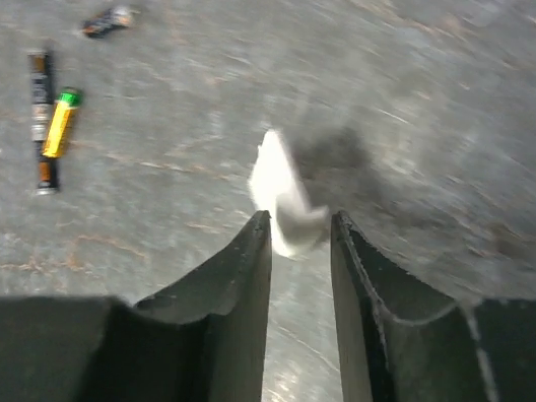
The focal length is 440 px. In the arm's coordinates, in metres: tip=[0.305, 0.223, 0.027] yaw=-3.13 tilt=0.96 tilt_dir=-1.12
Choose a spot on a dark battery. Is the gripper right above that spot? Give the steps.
Dark battery: at (40, 56)
Going straight down, the gripper lands at: (300, 219)
Gap right in the picture: about -0.183 m
Gap up in the picture: about 0.077 m
Picture right, in the arm's axes = (cos(yaw), sin(yaw)) = (cos(-3.13), sin(-3.13)) = (-1.000, -0.012)
Picture up, in the arm's axes = (-sin(yaw), cos(yaw)) = (0.012, -1.000)
Move = gap right * picture right + gap up * picture up = -0.183 * (-1.000, -0.012) + 0.077 * (0.012, -1.000) = (0.184, -0.075) m
Goal = tip + move = (0.305, 0.223) + (0.184, -0.075) = (0.489, 0.148) m
Distance to move = sqrt(0.184^2 + (-0.075)^2) = 0.199 m
Lined up (within 0.02 m)? 0.199 >= 0.02, so no
